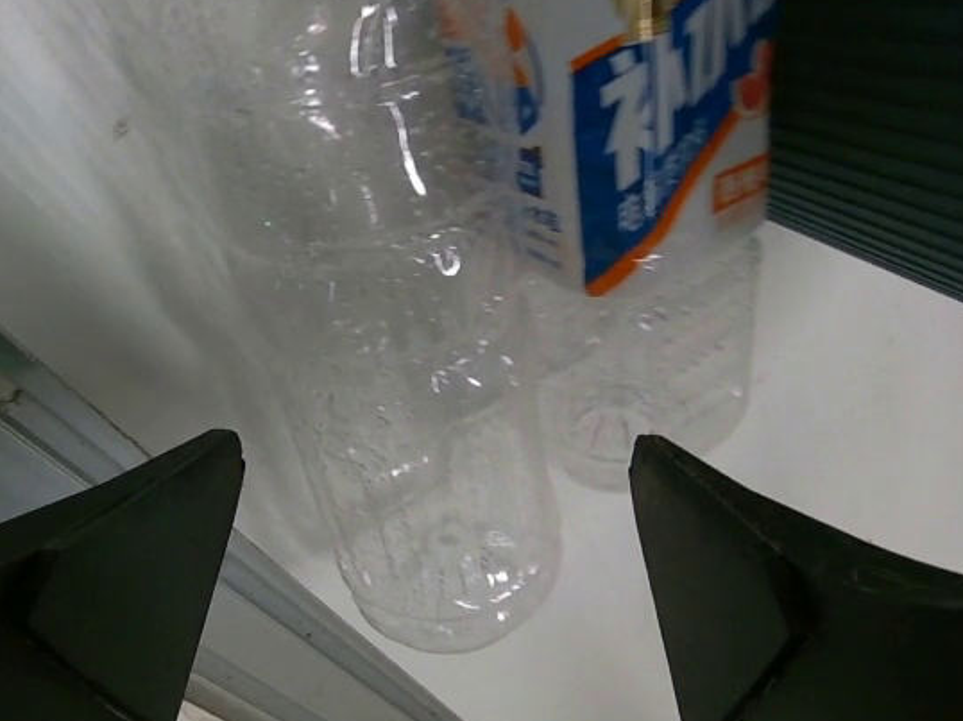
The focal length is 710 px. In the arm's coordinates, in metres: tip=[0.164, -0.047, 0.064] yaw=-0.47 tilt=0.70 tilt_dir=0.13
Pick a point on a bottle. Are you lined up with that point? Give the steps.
Bottle: pixel (330, 61)
Going straight down, the gripper lands at: (335, 359)
Error right in the image ≈ 0.009 m
Error up in the image ≈ 0.071 m
Image right, in the arm's axes = (cos(yaw), sin(yaw)) = (cos(-0.47), sin(-0.47)) = (0.892, -0.453)
Image up, in the arm's axes = (-sin(yaw), cos(yaw)) = (0.453, 0.892)
Move = error right × image right + error up × image up = 0.009 × (0.892, -0.453) + 0.071 × (0.453, 0.892) = (0.040, 0.059) m
Goal = tip + move = (0.164, -0.047) + (0.040, 0.059) = (0.204, 0.012) m
Distance to move = √(0.040² + 0.059²) = 0.071 m
Lined up (within 0.02 m)? 0.071 ≥ 0.02, so no
